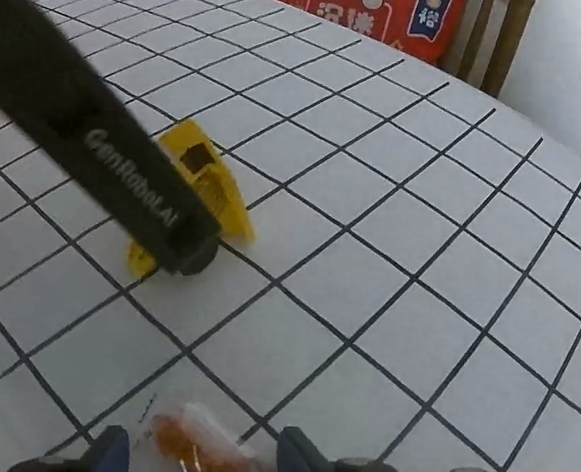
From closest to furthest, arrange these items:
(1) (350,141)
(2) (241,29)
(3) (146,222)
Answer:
(3) (146,222) < (1) (350,141) < (2) (241,29)

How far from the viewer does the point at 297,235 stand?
23.0cm

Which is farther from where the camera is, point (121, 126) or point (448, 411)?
point (448, 411)

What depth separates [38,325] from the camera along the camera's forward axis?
18.1 centimetres

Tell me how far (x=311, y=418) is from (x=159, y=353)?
59 millimetres

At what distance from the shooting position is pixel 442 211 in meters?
0.255

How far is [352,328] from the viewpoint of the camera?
0.199 meters

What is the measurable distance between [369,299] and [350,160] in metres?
0.091

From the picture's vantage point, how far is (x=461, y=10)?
813mm

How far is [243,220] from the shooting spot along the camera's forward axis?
213 millimetres

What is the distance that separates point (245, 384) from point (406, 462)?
0.062 meters

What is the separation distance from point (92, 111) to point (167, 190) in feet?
0.112

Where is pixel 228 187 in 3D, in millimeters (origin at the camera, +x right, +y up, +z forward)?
(-24, 19, 201)

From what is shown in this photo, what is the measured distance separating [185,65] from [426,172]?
0.168 metres

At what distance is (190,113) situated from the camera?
0.289 meters

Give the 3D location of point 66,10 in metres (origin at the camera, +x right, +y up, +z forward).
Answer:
(-0.183, 0.204, 0.397)

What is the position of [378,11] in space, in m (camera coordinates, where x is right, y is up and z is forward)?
(0.158, 0.381, 0.824)

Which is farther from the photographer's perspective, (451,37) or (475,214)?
(451,37)

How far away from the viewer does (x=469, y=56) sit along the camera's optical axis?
2.811 feet

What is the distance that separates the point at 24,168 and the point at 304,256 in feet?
0.495

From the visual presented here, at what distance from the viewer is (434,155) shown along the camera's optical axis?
288mm

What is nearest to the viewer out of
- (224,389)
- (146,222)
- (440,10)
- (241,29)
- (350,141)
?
(146,222)

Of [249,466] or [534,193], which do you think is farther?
[534,193]
